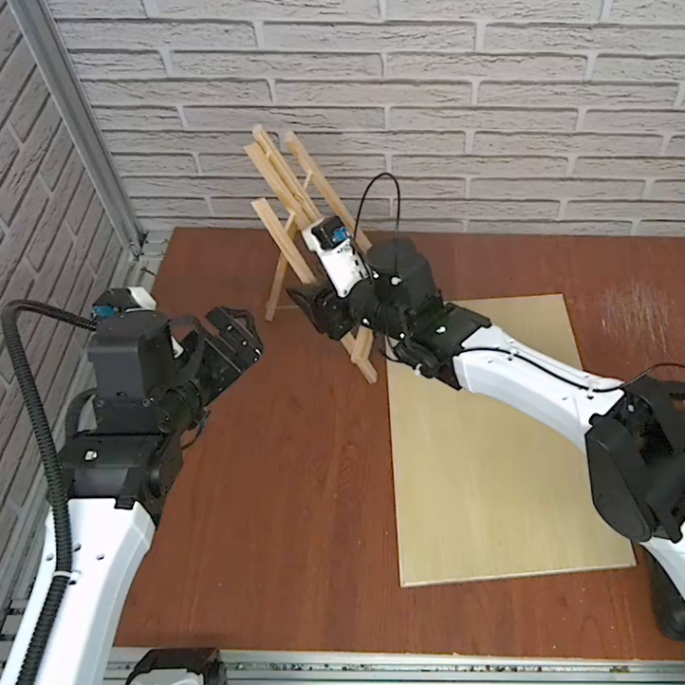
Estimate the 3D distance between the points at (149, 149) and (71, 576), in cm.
83.1
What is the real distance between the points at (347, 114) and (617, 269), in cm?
52.7
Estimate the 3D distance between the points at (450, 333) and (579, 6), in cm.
52.2
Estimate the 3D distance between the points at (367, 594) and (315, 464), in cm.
19.1
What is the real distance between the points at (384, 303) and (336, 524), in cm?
33.1
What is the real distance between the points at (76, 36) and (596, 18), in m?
0.732
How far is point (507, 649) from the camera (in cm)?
81.3
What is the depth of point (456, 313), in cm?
76.3
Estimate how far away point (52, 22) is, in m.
0.949
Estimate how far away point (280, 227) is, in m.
0.856
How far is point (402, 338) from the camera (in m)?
0.766
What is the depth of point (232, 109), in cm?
106.8
